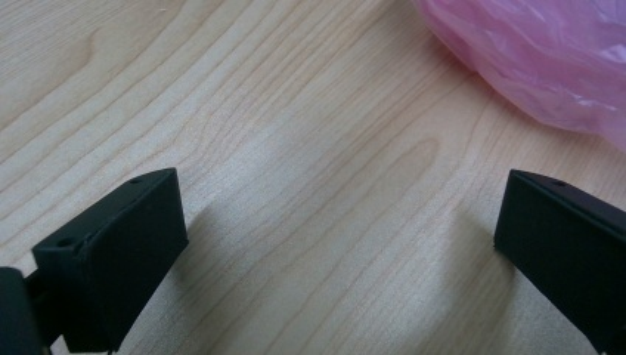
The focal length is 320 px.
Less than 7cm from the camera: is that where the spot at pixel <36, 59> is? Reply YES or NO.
NO.
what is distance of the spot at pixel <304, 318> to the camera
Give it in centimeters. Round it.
9
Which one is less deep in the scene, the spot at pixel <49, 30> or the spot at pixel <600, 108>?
spot at pixel <600, 108>
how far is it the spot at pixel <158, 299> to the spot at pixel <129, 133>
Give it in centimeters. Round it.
6
